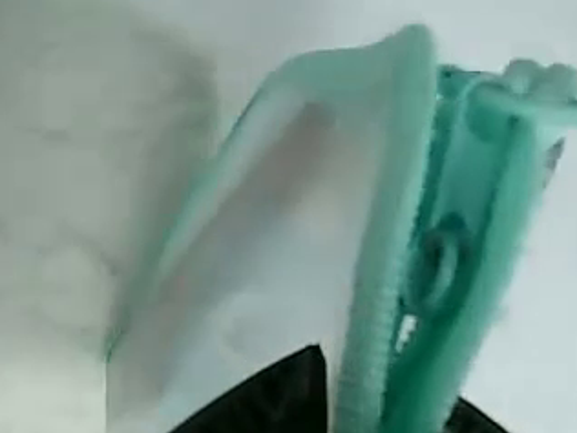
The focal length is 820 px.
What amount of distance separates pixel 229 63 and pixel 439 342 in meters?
0.225

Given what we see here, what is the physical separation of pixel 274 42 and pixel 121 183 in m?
0.081

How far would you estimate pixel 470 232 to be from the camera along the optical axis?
0.115 metres

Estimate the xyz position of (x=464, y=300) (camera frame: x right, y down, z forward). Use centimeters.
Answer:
(2.5, 1.2, 11.4)

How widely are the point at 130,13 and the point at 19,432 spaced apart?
153 millimetres

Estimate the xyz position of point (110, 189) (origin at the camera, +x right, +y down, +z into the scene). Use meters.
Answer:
(-0.064, -0.010, 0.307)

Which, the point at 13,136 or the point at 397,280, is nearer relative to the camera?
the point at 397,280

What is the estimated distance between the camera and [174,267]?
295 mm

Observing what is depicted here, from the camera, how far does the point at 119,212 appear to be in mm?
307

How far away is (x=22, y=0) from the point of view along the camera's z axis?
298 millimetres

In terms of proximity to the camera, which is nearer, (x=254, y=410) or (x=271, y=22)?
(x=254, y=410)

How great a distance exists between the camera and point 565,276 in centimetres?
37.3

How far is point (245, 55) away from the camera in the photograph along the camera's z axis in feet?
1.061

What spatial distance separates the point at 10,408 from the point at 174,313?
0.218 ft

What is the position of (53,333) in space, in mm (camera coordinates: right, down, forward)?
(-82, 41, 301)

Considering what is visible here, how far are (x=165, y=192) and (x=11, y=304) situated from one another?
0.065 m

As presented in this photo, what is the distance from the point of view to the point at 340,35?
336 millimetres

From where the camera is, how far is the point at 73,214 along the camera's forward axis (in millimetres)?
303

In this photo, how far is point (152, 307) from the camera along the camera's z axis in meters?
0.299
